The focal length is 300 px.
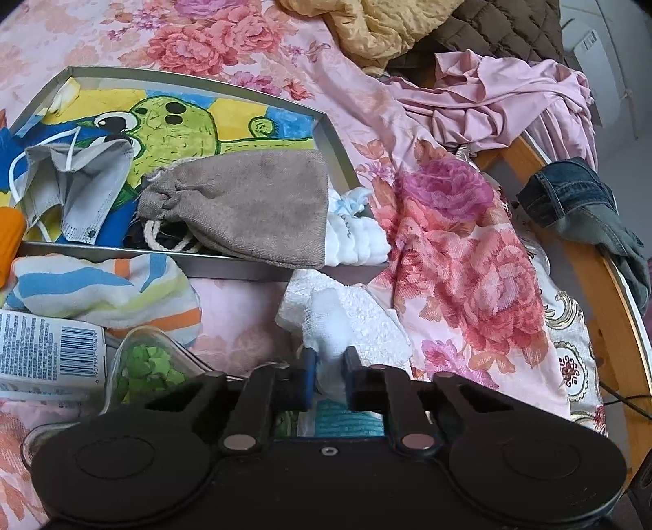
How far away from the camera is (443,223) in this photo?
1.159 feet

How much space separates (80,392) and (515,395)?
372 mm

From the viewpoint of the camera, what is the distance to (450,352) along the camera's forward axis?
0.288 meters

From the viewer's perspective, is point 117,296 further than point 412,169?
No

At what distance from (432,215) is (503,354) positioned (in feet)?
0.625

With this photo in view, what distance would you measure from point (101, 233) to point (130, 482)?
0.192 m

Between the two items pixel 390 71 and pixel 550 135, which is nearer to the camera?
pixel 550 135

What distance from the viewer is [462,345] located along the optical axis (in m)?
0.301

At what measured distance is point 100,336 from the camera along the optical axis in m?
0.128

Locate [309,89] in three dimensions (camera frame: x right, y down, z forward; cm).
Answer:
(-3.4, -31.1, 42.6)

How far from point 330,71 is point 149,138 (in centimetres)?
34.3

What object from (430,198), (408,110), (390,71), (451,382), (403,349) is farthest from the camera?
(390,71)

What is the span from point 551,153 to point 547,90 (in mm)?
129

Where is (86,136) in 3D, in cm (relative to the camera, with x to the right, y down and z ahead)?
(-23.5, -14.0, 19.8)

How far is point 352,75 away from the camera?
0.448 meters

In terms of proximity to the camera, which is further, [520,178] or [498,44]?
[498,44]

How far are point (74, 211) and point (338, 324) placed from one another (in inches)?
7.62

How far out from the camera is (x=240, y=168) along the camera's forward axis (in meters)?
0.201

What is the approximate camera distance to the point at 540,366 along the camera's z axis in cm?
27.1

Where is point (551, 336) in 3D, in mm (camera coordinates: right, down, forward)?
(266, 66, 292)

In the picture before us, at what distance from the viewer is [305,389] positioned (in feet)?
0.330

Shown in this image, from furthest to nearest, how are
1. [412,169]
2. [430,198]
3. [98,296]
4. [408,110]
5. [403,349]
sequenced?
1. [408,110]
2. [412,169]
3. [430,198]
4. [403,349]
5. [98,296]

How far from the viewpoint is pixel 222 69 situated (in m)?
0.350
